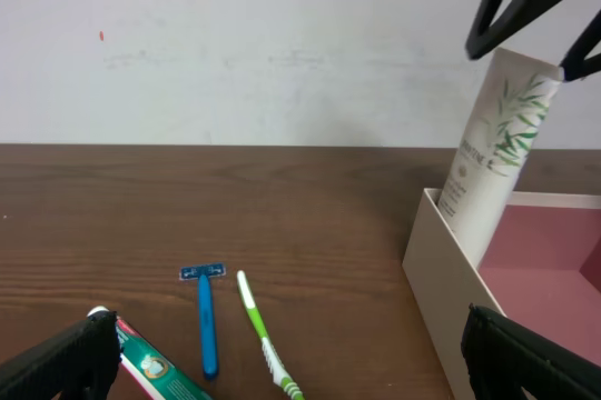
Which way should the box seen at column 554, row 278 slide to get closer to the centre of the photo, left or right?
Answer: left
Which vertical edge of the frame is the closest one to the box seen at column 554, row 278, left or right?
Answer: right
